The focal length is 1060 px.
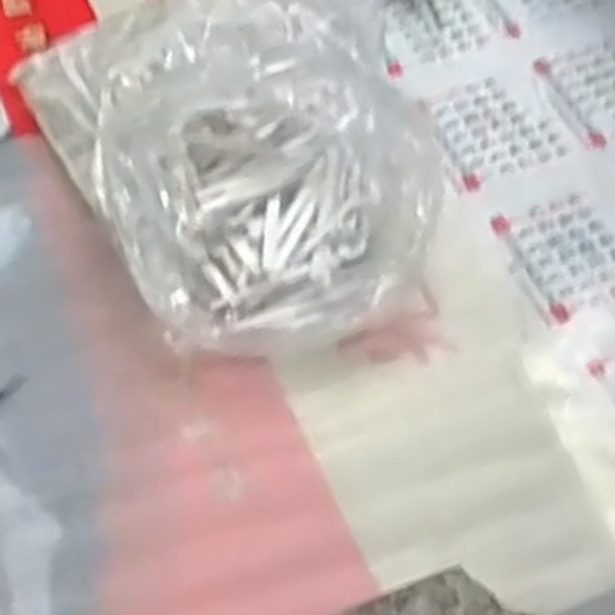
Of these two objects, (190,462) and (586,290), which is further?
(586,290)

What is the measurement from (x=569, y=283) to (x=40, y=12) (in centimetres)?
31.5

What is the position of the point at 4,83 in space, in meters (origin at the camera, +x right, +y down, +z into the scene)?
(-0.157, -0.116, 0.541)

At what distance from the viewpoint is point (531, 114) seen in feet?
1.785

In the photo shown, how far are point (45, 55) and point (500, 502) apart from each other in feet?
0.985

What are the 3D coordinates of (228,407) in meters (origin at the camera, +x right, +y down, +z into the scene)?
(-0.034, 0.042, 0.446)

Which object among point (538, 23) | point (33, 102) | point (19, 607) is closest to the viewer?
point (19, 607)

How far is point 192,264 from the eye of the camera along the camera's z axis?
460mm

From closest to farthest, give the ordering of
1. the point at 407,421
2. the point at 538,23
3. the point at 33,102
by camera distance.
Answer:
the point at 407,421 < the point at 33,102 < the point at 538,23

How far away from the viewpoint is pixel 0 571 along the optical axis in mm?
405

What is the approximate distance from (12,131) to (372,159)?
0.619ft

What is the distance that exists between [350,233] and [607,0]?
23.8 centimetres

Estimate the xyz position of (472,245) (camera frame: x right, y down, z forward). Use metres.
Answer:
(0.077, -0.029, 0.495)

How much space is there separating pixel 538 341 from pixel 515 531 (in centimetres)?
9.1

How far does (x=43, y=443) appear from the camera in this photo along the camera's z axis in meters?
0.434

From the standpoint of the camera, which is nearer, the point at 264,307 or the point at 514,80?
the point at 264,307

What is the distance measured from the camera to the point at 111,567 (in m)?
0.408

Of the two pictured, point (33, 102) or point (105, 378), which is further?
point (33, 102)

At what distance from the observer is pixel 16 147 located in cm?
52.0

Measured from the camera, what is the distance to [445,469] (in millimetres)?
433

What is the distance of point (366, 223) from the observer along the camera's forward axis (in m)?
0.466

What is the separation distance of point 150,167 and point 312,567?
18.5 centimetres

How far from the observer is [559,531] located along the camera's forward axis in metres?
0.417
